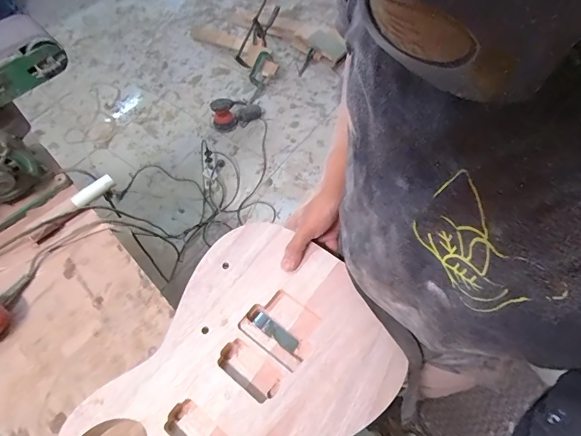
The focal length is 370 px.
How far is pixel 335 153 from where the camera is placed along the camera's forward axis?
51.2 cm

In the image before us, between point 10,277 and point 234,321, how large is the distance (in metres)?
0.519

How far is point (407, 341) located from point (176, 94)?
74.47 inches

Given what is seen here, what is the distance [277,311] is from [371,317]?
124 mm

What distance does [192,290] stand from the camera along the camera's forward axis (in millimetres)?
504

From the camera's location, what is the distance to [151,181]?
1.692 metres

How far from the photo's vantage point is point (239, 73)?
207.4cm

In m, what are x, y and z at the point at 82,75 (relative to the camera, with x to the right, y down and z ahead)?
(-1.141, -0.786, 2.045)

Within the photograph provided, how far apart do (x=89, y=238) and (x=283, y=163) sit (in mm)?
1087

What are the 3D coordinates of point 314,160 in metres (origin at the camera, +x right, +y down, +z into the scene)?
(0.112, -0.268, 1.735)

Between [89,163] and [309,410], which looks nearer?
[309,410]

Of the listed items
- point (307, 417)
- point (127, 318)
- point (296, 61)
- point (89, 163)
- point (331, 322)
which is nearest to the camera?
point (307, 417)

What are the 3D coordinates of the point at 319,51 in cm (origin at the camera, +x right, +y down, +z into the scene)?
(16.0, -92.2, 205.4)

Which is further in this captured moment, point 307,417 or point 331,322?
point 331,322

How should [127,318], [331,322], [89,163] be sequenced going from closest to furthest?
[331,322] < [127,318] < [89,163]

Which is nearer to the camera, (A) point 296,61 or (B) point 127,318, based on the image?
(B) point 127,318

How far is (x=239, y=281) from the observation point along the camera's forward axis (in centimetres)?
50.9

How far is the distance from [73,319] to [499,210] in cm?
73.0

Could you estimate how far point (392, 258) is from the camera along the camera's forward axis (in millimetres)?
348

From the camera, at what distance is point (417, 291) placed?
0.338m

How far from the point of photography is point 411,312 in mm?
383

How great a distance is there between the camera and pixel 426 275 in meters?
0.305

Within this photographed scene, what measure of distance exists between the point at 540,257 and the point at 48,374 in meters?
0.752
